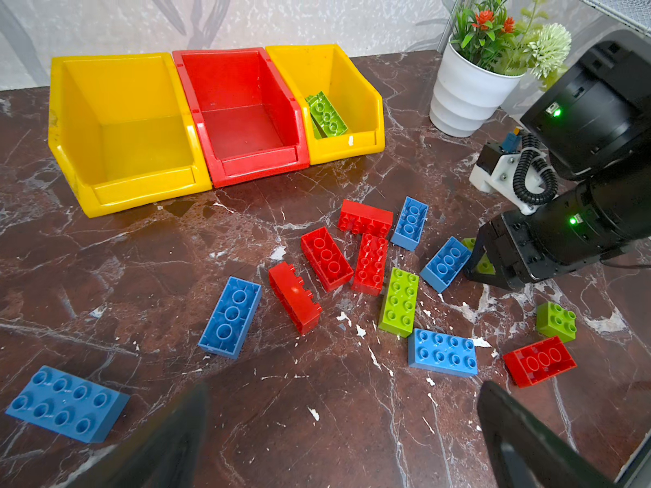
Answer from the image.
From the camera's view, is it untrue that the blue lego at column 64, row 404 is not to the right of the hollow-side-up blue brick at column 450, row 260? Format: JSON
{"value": "no"}
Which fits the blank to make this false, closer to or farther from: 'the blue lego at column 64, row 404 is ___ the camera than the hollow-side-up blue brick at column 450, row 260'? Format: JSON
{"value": "farther from"}
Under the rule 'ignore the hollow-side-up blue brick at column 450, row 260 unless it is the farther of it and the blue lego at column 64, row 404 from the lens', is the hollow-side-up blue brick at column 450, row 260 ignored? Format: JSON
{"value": "no"}
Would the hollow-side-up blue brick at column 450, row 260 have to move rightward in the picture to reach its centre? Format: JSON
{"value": "no"}
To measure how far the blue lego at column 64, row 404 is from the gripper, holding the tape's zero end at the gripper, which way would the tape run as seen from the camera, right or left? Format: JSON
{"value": "left"}
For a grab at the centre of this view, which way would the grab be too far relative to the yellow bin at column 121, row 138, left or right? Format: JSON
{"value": "right"}
